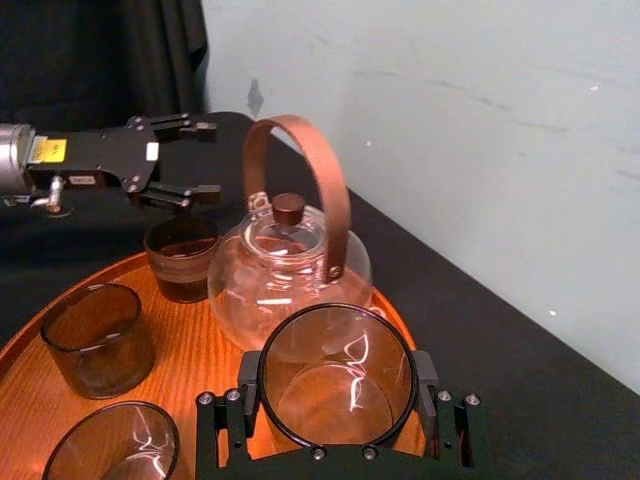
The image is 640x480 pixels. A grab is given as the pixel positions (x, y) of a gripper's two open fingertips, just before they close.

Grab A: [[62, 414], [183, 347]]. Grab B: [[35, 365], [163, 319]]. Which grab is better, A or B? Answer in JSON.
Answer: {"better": "B", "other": "slips"}

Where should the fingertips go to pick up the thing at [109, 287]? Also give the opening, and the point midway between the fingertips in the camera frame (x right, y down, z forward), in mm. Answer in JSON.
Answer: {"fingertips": [[37, 369], [160, 317]], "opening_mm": 87, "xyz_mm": [-166, 73, 298]}

